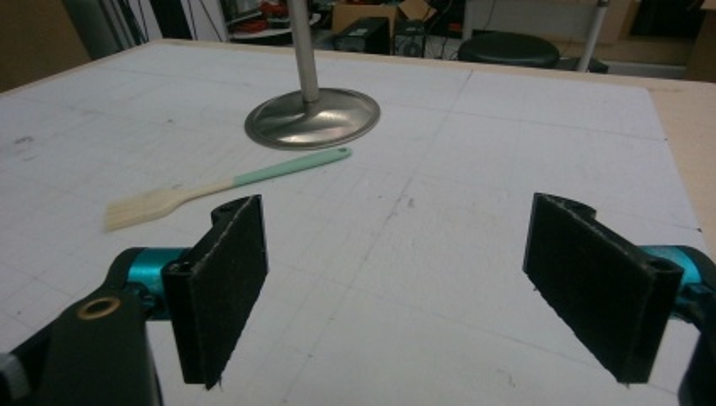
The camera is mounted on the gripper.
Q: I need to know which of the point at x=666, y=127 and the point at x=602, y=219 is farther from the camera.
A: point at x=666, y=127
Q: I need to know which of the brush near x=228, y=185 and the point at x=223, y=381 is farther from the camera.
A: brush near x=228, y=185
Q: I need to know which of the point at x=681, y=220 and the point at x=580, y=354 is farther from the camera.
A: point at x=681, y=220
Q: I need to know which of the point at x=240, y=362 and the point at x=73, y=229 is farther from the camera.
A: point at x=73, y=229
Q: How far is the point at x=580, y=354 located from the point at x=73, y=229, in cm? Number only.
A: 34.3
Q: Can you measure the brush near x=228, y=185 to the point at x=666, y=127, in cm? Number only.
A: 39.1
